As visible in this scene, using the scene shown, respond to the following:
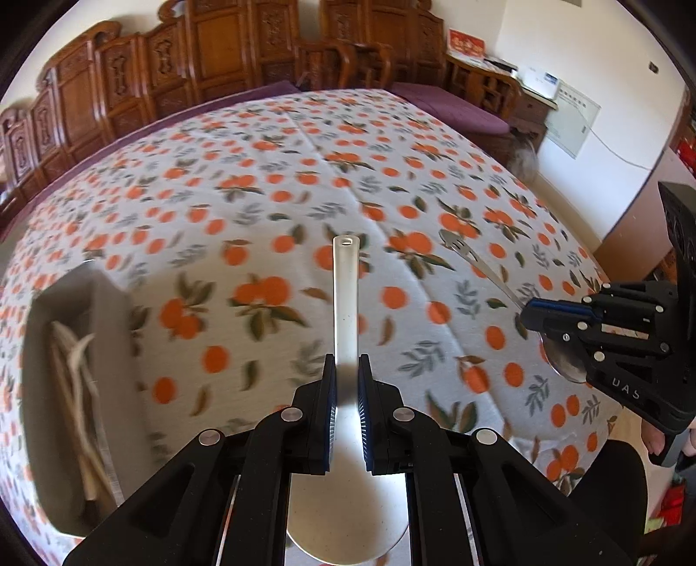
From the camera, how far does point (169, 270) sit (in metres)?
0.20

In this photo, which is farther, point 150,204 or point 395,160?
point 395,160

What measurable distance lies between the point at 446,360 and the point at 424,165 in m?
0.27

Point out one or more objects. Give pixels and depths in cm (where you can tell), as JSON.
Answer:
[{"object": "grey utensil tray", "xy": [74, 347]}, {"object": "white plastic spoon", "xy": [346, 296], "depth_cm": 11.1}, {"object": "steel spoon", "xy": [474, 256], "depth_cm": 23.8}]

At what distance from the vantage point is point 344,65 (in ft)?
1.71

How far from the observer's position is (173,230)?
232 millimetres

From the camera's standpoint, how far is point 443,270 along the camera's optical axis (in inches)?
8.88

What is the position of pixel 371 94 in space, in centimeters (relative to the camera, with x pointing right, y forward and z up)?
(5.8, 51.2, 48.9)

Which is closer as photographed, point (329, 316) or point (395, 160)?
point (329, 316)

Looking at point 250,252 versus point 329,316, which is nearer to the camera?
point 329,316

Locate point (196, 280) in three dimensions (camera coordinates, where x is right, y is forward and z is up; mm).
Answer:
(-129, 202, 14)

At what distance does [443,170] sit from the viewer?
32.2 centimetres

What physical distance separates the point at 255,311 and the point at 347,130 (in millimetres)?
331

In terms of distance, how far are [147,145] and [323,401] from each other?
58.5cm

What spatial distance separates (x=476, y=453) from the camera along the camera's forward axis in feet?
0.20

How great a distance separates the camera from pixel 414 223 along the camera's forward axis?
0.835ft

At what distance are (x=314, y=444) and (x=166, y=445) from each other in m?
0.14

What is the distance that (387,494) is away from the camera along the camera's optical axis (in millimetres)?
131
